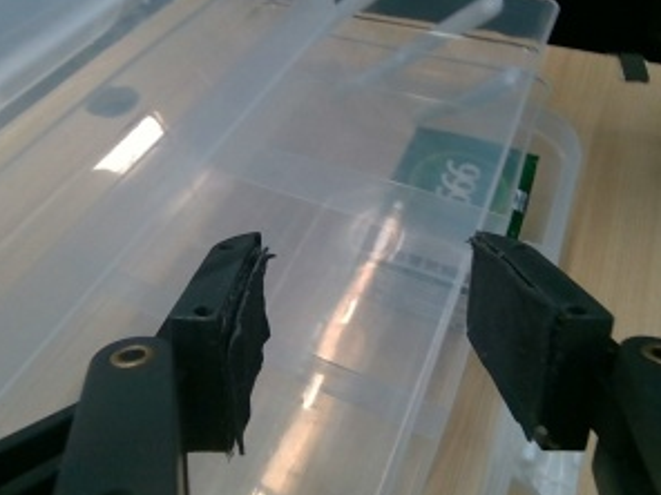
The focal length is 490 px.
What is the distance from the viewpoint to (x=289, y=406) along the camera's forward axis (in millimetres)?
281

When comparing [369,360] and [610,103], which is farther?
[610,103]

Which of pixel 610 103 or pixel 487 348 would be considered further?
pixel 610 103

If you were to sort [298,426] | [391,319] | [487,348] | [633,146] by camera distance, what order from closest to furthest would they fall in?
1. [487,348]
2. [298,426]
3. [391,319]
4. [633,146]

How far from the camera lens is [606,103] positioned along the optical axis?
0.44m

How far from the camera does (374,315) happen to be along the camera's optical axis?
12.37 inches

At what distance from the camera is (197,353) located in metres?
0.07

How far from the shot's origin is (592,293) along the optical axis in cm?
32.1

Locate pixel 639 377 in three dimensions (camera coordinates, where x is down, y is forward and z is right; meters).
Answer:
(0.017, 0.062, 0.039)

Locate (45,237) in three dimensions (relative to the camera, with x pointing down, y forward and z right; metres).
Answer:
(-0.008, 0.370, -0.222)

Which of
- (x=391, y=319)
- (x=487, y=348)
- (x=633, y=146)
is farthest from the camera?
(x=633, y=146)

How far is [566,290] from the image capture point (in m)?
0.08

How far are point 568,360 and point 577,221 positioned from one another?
320 mm

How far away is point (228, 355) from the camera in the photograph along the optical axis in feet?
0.24

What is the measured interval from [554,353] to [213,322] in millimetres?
50

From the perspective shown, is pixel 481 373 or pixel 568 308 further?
pixel 481 373

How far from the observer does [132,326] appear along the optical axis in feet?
1.04

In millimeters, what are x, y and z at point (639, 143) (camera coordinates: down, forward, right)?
(-86, 402, 254)

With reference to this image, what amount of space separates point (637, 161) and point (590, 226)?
0.283 ft

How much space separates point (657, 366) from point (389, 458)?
213mm

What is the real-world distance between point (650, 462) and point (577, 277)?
30.2 centimetres

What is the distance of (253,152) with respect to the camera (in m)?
0.42

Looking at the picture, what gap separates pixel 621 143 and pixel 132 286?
1.320 ft
